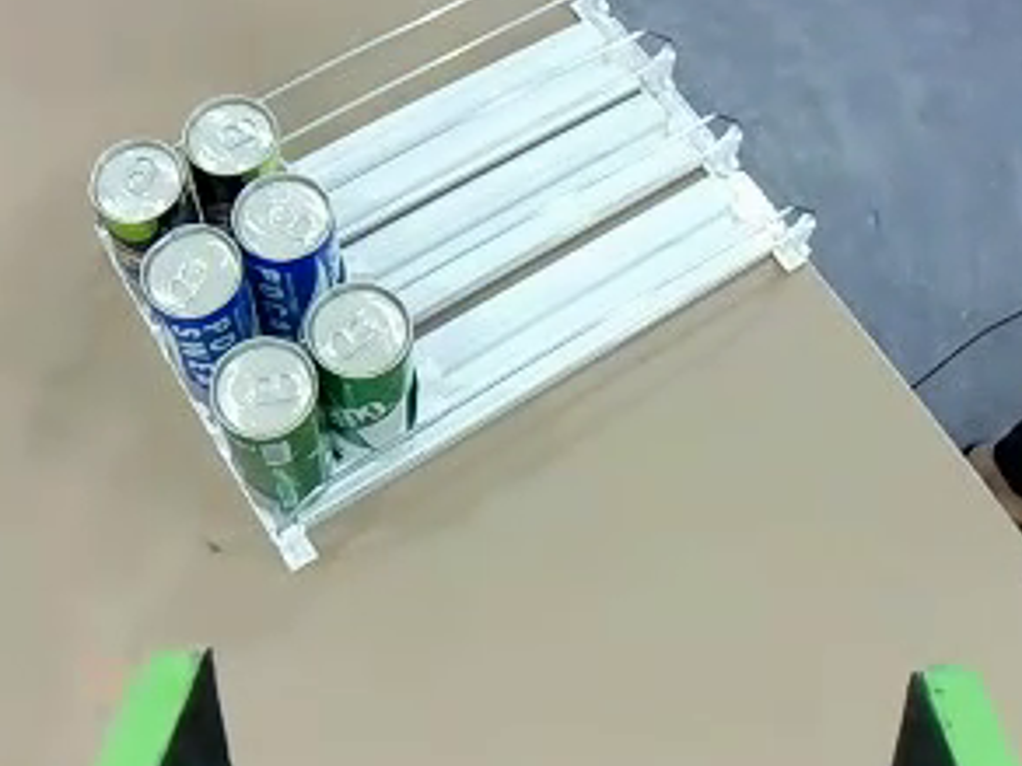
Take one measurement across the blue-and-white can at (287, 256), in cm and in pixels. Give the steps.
Actual span ~ 4.6 cm
Opposite edges: (246, 268), (334, 243)
Apparent span = sqrt((334 - 246)**2 + (268 - 243)**2) = 91 px
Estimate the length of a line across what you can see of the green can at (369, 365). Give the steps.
Actual span ~ 4.7 cm
Opposite edges: (316, 365), (414, 365)
Apparent span = 414 - 316 = 98 px
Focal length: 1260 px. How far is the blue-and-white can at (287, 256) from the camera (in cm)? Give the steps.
Distance = focal length * actual span / apparent span = 1260 * 4.6 / 91 = 63.7 cm
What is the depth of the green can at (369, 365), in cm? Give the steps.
Distance = focal length * actual span / apparent span = 1260 * 4.7 / 98 = 60.4 cm
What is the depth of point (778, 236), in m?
0.80
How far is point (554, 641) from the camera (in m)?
0.69
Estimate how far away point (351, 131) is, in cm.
81.3
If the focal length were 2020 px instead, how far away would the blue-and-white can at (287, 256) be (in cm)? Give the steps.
Distance = focal length * actual span / apparent span = 2020 * 4.6 / 91 = 102.1 cm
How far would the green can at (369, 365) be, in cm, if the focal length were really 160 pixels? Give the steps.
Distance = focal length * actual span / apparent span = 160 * 4.7 / 98 = 7.7 cm
